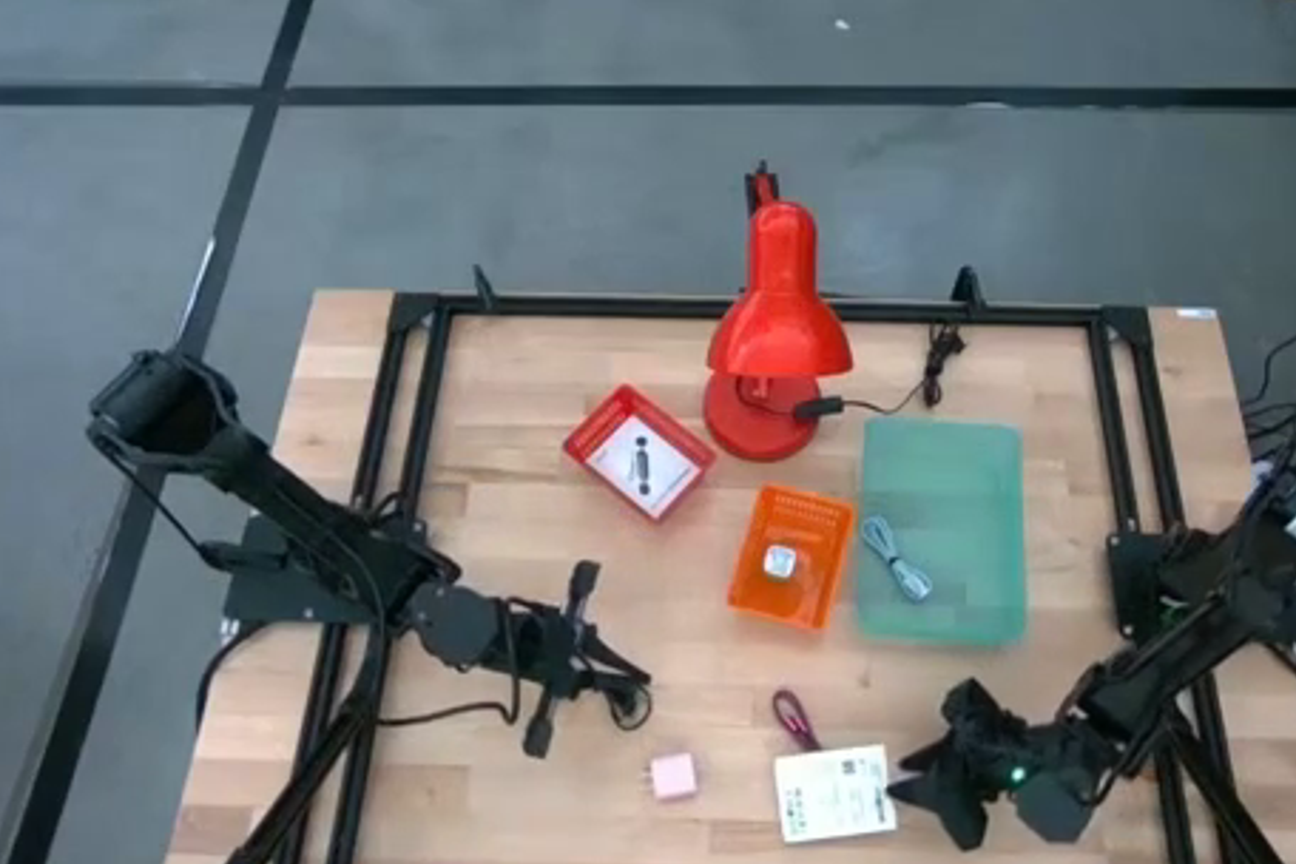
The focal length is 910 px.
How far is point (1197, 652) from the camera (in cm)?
72.3
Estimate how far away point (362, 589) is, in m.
0.79
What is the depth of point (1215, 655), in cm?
71.4
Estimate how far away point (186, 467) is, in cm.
69.8
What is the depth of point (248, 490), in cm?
71.8
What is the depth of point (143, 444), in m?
0.71
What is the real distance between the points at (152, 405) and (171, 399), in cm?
1.4
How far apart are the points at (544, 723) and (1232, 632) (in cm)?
57.3
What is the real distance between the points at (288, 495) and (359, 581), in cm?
9.6
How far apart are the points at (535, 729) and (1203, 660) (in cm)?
56.5
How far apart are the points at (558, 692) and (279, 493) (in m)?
0.29
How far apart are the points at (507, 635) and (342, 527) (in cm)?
17.0
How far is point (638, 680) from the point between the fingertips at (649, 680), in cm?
1.4
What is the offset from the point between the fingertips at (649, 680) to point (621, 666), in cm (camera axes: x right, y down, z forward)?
-2.5, -1.7, -1.4
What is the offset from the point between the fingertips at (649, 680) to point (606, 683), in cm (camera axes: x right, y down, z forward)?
-3.7, -0.3, -2.3
